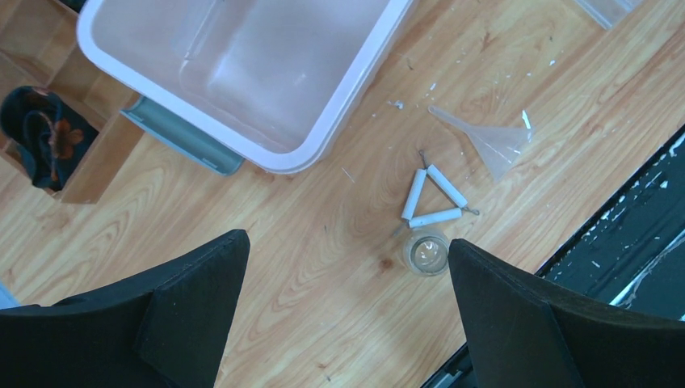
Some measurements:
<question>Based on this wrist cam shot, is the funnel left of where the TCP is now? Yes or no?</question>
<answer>no</answer>
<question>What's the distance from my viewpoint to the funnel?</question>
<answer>approx. 36.6 cm</answer>
